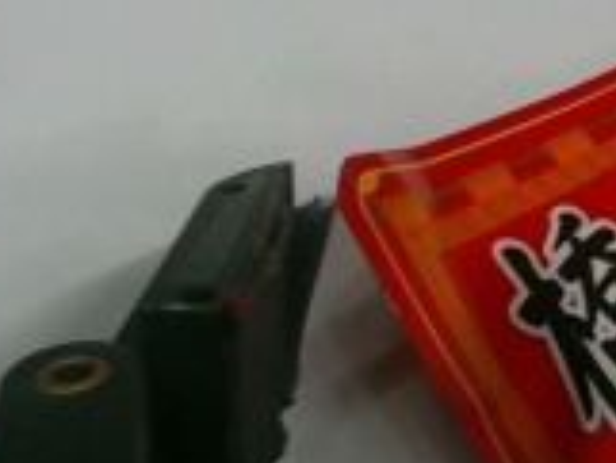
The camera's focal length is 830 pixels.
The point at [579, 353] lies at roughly 10.7 cm from the camera.
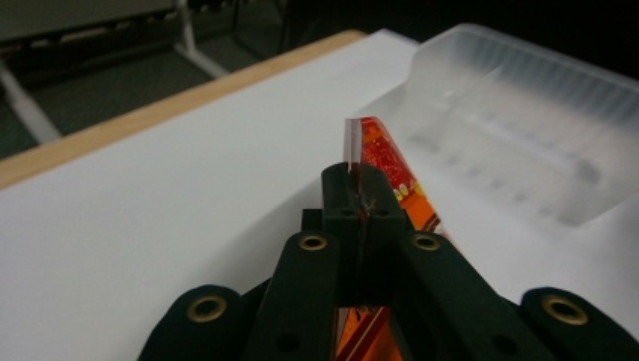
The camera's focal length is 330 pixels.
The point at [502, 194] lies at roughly 33.3 cm from the camera.
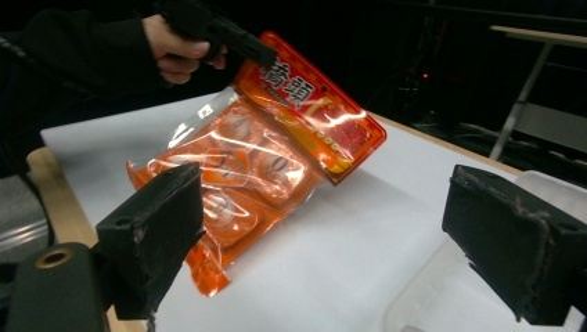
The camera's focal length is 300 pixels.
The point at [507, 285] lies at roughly 6.8 cm from the camera.
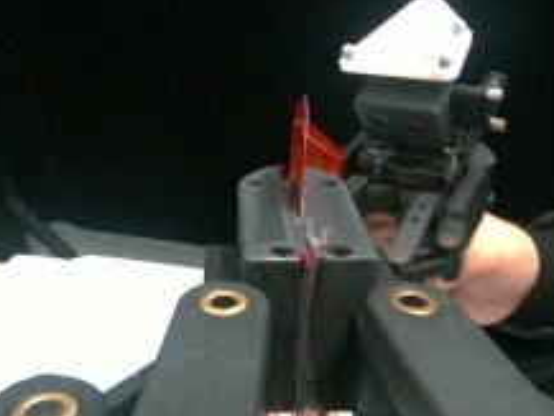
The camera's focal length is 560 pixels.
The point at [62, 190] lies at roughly 162.4 cm from the camera.
